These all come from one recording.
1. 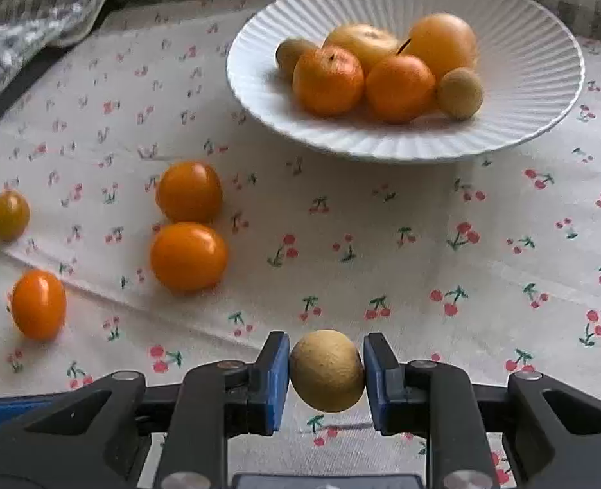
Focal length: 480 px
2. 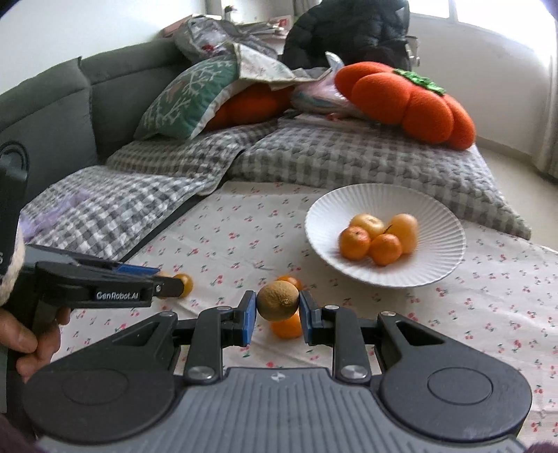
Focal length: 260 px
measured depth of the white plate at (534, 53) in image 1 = 252 millimetres
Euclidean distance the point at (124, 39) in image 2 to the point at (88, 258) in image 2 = 1258 millimetres
